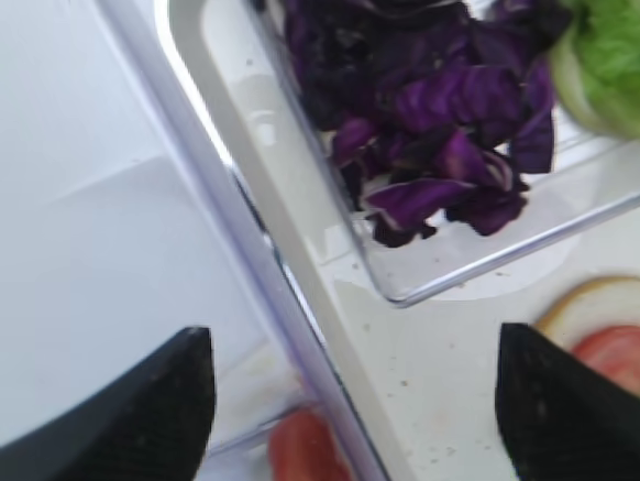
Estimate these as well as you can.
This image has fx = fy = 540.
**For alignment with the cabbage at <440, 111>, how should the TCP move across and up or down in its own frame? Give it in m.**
right 0.031 m / up 0.042 m

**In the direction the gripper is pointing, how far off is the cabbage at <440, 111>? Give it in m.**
0.095 m

